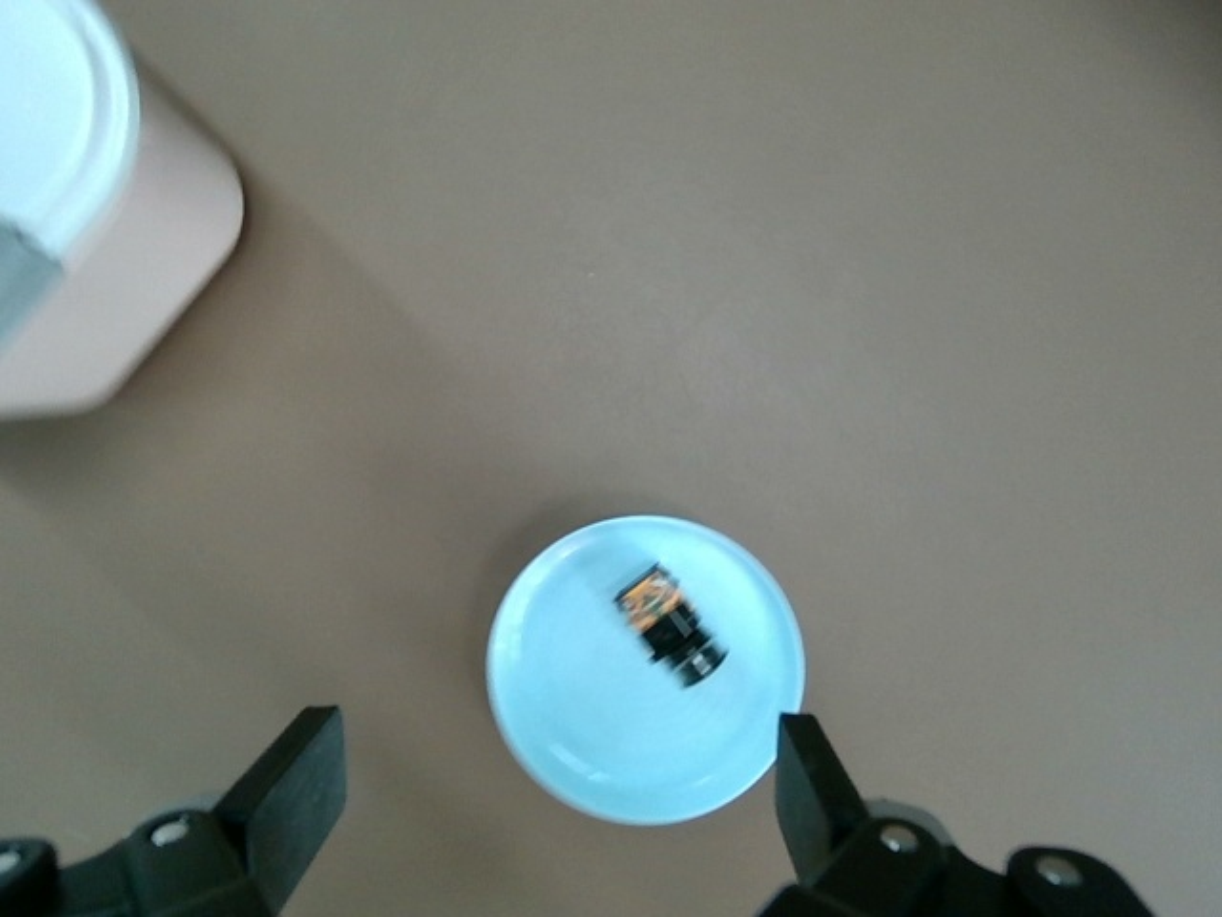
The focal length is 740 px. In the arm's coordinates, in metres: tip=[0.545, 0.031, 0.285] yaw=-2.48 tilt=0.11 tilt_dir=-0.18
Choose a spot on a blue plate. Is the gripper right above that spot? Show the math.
Blue plate: pixel (600, 721)
Going straight down, the gripper lands at: (627, 544)
Offset right in the image ~ -0.019 m
Offset up in the image ~ -0.111 m
Image right, in the arm's axes = (cos(yaw), sin(yaw)) = (cos(-2.48), sin(-2.48)) = (-0.789, -0.614)
Image up, in the arm's axes = (-sin(yaw), cos(yaw)) = (0.614, -0.789)
Move = offset right * image right + offset up * image up = -0.019 * (-0.789, -0.614) + (-0.111) * (0.614, -0.789) = (-0.053, 0.099) m
Target = tip + move = (0.545, 0.031) + (-0.053, 0.099) = (0.492, 0.130) m
Distance to move = sqrt((-0.053)**2 + 0.099**2) = 0.112 m
Lined up (within 0.02 m)? 0.112 >= 0.02, so no
